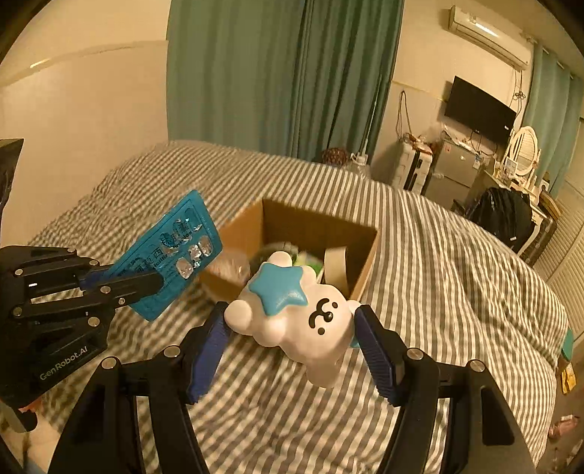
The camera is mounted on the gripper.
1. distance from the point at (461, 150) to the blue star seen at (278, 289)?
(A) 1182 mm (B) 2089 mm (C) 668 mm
B
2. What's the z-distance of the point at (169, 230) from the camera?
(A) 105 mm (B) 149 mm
B
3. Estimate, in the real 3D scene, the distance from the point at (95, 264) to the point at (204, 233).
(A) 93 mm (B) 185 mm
A
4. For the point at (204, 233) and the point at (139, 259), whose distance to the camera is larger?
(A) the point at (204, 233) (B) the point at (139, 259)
A
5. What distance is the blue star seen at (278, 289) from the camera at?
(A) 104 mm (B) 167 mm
A
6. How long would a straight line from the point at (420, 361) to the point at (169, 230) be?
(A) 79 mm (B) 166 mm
B
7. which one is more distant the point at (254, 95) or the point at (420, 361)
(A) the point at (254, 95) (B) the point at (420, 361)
A
